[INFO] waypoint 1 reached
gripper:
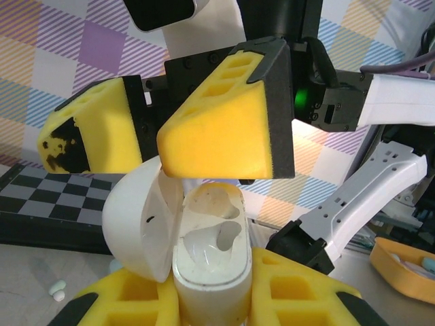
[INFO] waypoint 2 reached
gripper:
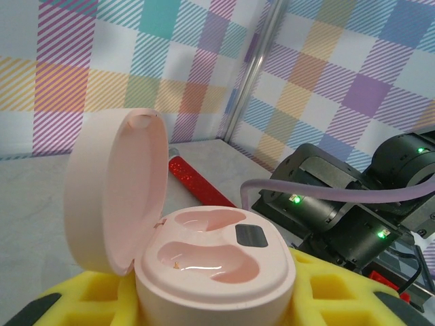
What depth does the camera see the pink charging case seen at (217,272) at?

0.06m

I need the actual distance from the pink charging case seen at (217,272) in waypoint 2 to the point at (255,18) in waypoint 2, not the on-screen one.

0.84m

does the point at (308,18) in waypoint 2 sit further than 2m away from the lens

no

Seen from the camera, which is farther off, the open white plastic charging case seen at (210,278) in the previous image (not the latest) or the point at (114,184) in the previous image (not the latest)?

the point at (114,184) in the previous image (not the latest)

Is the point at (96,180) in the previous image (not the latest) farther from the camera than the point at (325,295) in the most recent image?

yes

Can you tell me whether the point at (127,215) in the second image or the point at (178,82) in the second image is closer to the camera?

the point at (127,215) in the second image

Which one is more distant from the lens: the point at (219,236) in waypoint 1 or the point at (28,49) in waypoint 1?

the point at (28,49) in waypoint 1

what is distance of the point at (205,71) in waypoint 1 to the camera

0.15m

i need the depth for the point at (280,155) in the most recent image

0.86m

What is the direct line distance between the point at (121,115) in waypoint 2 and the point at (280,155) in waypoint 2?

0.83m

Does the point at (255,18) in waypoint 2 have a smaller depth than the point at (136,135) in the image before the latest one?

no

